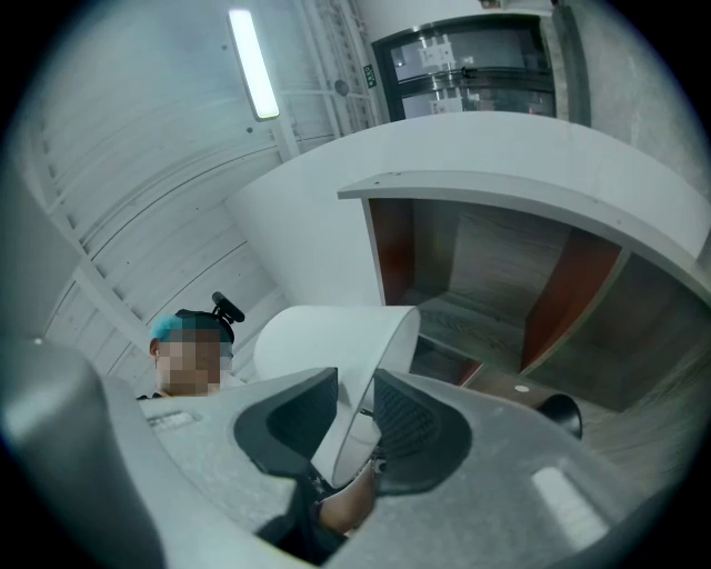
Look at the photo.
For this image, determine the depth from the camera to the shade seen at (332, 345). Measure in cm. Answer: approximately 12.3 cm
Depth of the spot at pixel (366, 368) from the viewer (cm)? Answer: approximately 10.7 cm
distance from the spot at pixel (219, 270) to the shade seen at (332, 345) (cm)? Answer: approximately 170.9 cm
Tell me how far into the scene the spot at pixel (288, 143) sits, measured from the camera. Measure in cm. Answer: approximately 122.2 cm
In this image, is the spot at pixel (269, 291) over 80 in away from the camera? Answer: no
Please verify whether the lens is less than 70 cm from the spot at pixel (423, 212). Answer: yes
